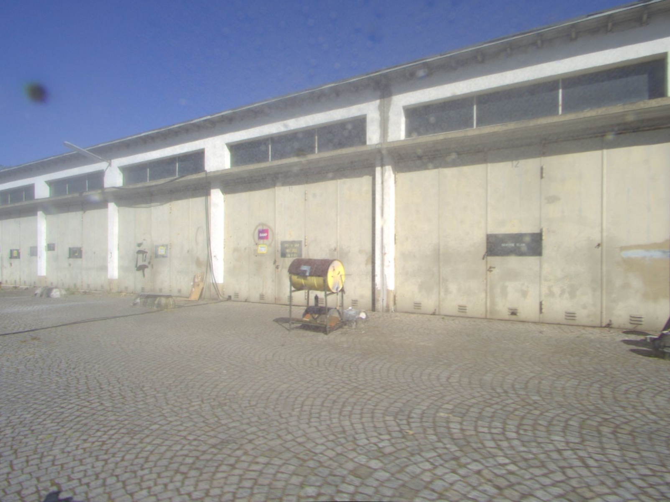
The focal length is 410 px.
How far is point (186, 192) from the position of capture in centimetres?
1436

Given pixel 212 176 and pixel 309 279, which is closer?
pixel 309 279

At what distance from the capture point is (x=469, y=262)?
29.6 ft

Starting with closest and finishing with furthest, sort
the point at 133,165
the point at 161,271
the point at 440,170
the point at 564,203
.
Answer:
1. the point at 564,203
2. the point at 440,170
3. the point at 161,271
4. the point at 133,165

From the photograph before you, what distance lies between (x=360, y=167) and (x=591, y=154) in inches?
201

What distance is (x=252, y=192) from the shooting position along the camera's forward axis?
12.7 meters

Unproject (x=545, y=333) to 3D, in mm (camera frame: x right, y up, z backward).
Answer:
(3879, -1464, -7443)

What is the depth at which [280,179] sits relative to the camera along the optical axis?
1206 centimetres

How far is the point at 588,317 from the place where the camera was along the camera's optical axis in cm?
773

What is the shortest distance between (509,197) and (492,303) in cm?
220

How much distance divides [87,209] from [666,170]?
64.6ft

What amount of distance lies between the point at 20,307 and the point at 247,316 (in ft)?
23.0

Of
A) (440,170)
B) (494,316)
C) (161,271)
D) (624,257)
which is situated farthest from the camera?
(161,271)

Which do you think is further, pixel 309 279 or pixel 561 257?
pixel 561 257

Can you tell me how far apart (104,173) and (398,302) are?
14057 mm

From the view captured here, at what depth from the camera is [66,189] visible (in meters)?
19.1

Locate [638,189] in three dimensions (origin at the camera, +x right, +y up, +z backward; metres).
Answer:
(5.57, 1.09, -7.38)

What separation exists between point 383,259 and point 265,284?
4.05 m

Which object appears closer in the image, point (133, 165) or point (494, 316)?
point (494, 316)

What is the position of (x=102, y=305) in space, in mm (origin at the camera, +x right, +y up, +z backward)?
(-6716, -1525, -12090)

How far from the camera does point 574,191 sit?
7.92m

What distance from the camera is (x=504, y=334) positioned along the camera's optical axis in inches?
286

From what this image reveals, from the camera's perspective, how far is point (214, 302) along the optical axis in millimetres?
12636
